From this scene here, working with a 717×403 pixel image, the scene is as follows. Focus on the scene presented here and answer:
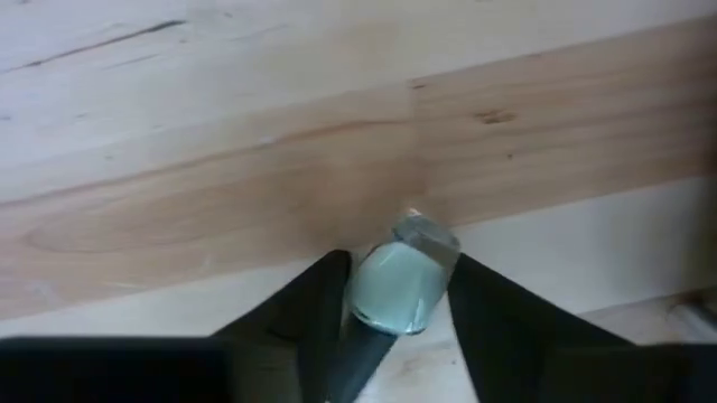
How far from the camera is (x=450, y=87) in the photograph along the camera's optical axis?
3.43 inches

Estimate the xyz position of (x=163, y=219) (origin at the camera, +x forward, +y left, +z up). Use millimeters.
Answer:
(94, 51, -4)

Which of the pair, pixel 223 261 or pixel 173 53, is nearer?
pixel 173 53

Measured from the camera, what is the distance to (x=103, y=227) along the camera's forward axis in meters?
0.094

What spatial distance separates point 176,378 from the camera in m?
0.034

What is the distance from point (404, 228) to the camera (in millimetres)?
97

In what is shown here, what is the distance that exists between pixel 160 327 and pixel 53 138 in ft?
0.193

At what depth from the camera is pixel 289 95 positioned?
85mm

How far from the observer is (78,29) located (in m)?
0.076

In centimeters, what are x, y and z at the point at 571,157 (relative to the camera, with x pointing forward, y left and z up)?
(9.7, -5.7, 1.2)

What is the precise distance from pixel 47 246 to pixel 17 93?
39mm

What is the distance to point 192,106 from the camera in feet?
0.276

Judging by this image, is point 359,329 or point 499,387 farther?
point 359,329

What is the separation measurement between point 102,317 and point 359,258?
0.253ft

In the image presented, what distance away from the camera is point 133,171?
89 millimetres

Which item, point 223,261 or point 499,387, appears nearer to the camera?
point 499,387

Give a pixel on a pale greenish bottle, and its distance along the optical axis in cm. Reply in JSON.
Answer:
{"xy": [394, 287], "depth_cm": 9.0}

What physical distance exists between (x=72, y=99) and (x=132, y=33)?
2.1 centimetres
